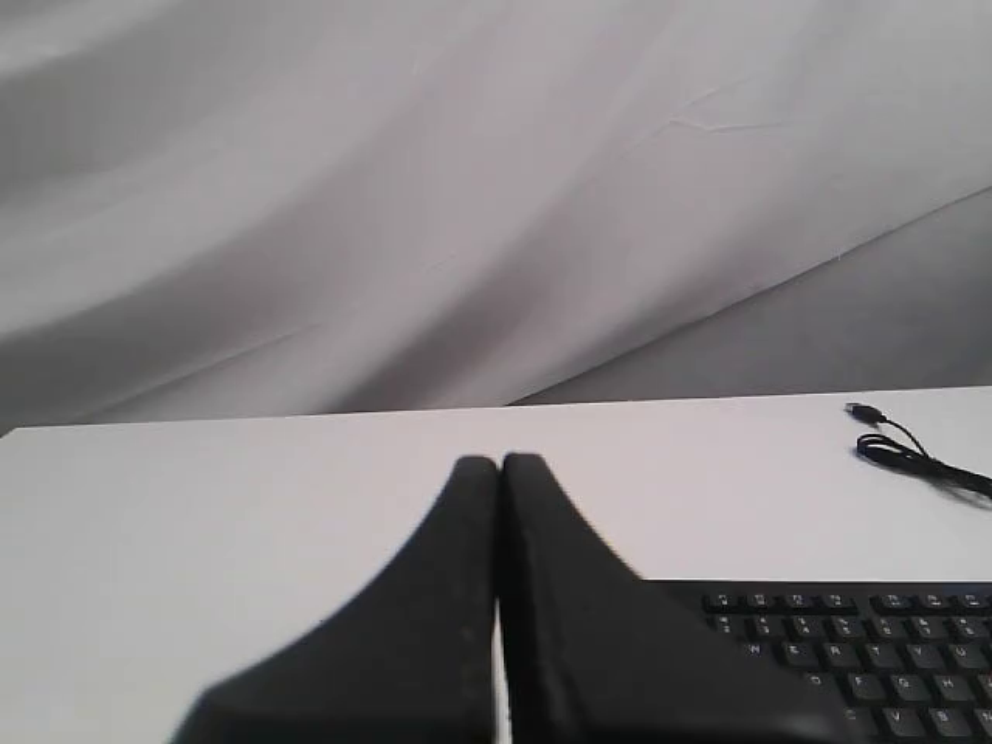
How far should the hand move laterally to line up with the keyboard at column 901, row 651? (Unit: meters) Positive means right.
+0.149
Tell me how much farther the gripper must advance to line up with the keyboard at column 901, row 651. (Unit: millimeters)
126
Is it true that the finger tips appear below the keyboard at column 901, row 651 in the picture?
no
